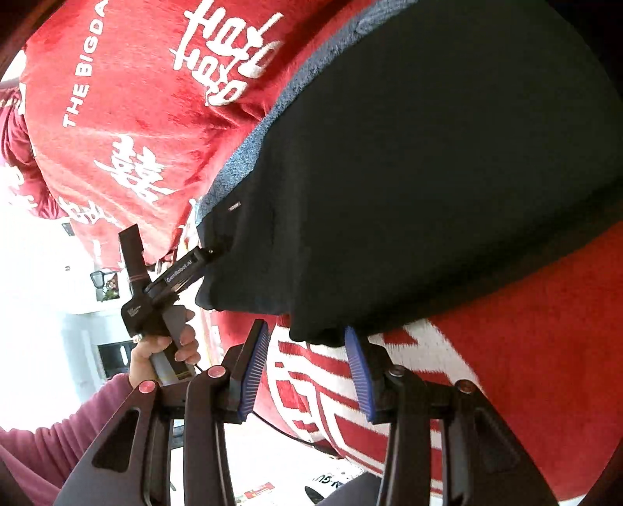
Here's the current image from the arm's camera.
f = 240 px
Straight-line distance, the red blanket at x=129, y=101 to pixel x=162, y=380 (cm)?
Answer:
40.7 centimetres.
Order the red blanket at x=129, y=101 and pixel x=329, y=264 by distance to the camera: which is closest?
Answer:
Pixel x=329, y=264.
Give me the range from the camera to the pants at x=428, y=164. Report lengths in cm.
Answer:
9.4 centimetres.
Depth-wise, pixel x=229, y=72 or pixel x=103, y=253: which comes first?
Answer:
Pixel x=229, y=72.
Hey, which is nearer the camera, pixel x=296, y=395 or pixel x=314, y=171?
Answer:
Pixel x=314, y=171.
